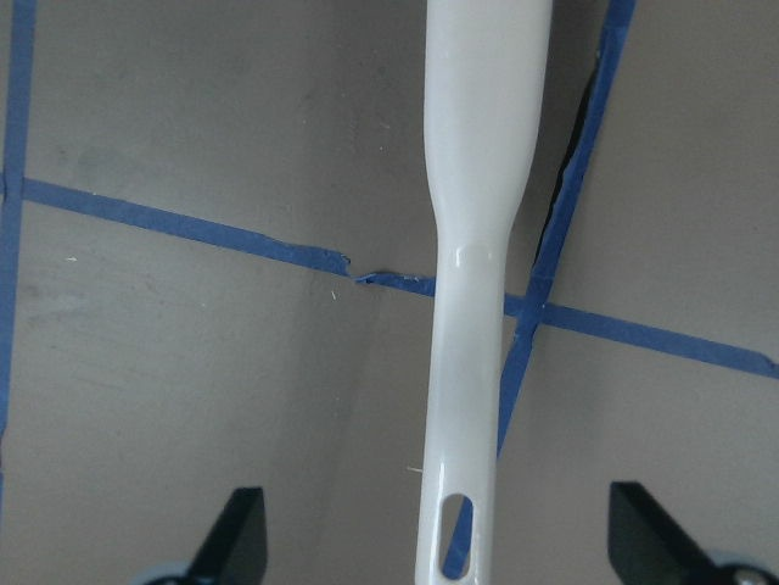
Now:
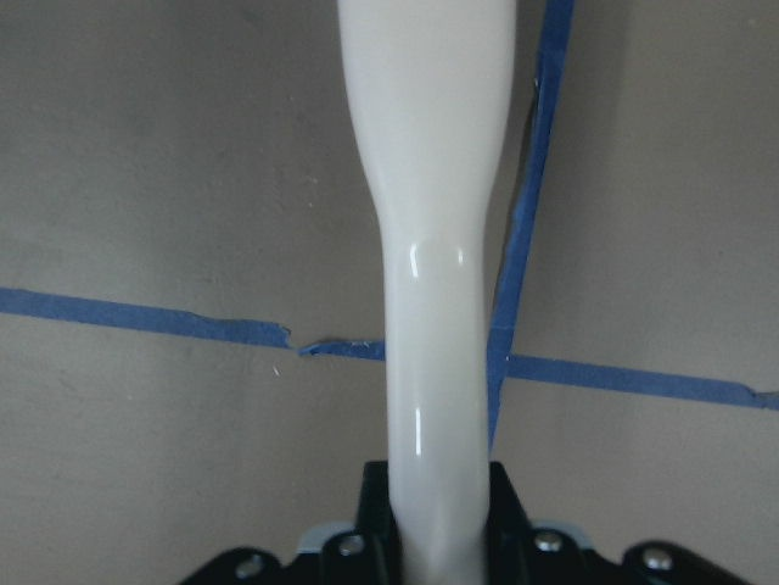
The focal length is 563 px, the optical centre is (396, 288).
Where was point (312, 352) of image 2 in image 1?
[367, 281]
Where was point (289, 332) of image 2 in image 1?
[349, 261]
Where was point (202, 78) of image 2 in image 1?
[298, 25]
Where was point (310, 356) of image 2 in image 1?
[366, 285]
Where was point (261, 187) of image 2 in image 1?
[339, 127]
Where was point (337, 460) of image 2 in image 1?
[379, 382]
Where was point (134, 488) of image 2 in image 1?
[199, 387]
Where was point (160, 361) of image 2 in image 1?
[234, 276]
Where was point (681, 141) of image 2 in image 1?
[727, 119]
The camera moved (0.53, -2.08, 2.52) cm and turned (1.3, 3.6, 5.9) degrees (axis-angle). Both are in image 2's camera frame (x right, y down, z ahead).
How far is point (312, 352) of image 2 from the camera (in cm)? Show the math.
In image 1: (367, 281)
Lens distortion: small
With the camera's turn undone = (367, 281) rotated by (-1.3, -3.6, -5.9) degrees = (332, 299)
Shift in y = 299 - 352 = -53 px
Pixels from centre = 299 - 288 = 11 px
Depth = (focal length * move down - pixels from centre * move ahead) / shift = (563 * (-2.08) - 11 * 2.52) / (-53) = (-1171.04 - 27.72) / (-53) = -1198.76 / (-53) = 22.6 cm
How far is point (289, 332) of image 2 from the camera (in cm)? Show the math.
In image 1: (349, 261)
Lens distortion: small
With the camera's turn undone = (349, 261) rotated by (-1.3, -3.6, -5.9) degrees = (311, 280)
Shift in y = 280 - 332 = -52 px
Pixels from centre = 280 - 288 = -8 px
Depth = (focal length * move down - pixels from centre * move ahead) / shift = (563 * (-2.08) - (-8) * 2.52) / (-52) = (-1171.04 - (-20.16)) / (-52) = -1150.88 / (-52) = 22.1 cm
